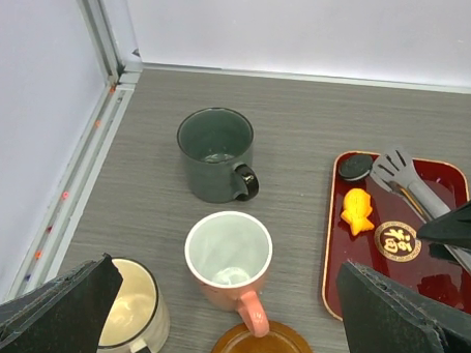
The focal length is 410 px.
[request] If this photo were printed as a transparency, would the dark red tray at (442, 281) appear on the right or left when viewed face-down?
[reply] Left.
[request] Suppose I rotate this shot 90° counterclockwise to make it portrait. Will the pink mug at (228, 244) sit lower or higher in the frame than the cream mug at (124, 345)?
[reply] Higher.
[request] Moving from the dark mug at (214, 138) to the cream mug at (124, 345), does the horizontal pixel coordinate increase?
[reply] No.
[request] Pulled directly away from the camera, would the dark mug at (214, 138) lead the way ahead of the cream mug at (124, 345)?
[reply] Yes.
